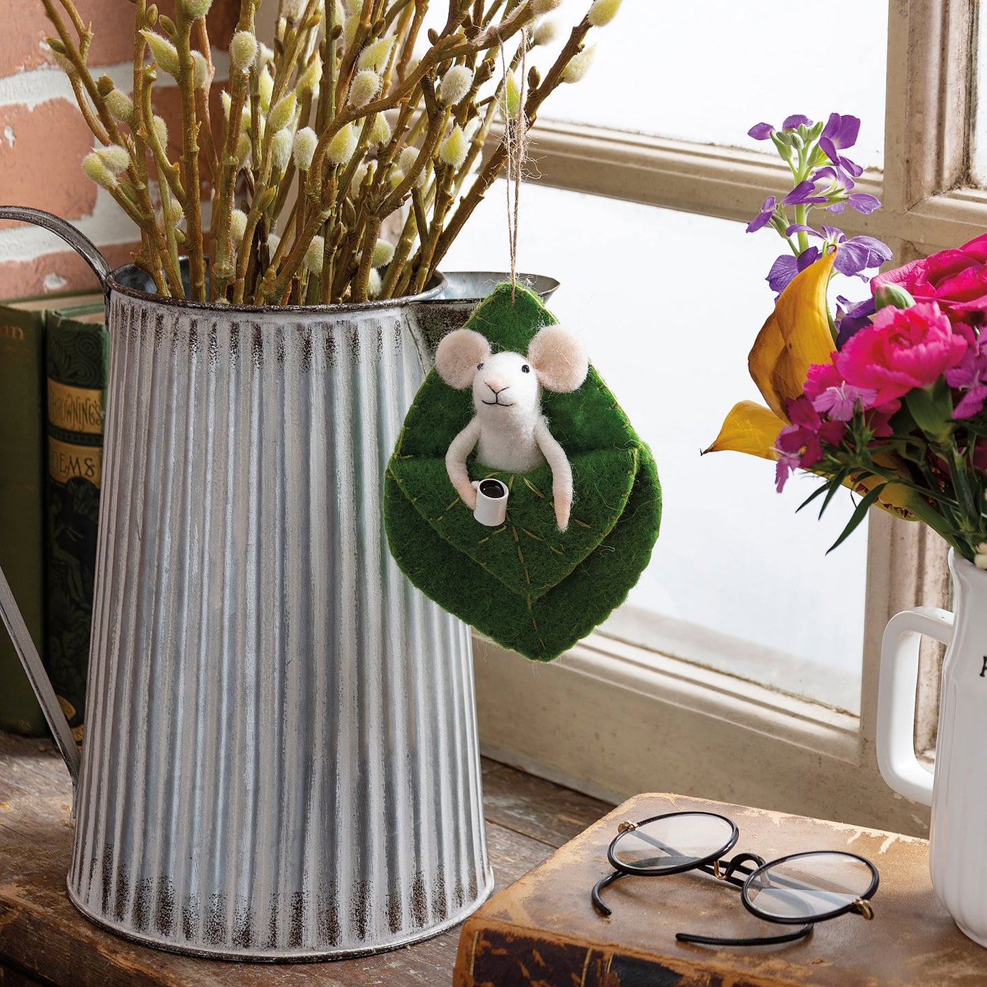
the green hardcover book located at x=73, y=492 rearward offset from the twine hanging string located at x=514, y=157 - 212 mm
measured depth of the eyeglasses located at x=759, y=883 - 735 mm
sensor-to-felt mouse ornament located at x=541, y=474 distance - 738 mm
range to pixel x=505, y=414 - 728 mm
